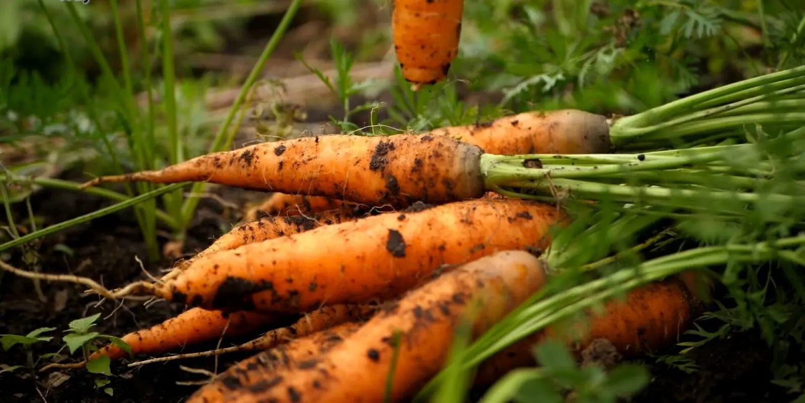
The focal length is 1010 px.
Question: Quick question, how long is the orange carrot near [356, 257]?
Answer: That's around 0.159 meters.

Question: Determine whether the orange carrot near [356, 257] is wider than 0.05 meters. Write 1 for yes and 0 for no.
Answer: 0

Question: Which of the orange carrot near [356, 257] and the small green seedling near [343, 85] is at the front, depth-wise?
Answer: Closer: the orange carrot

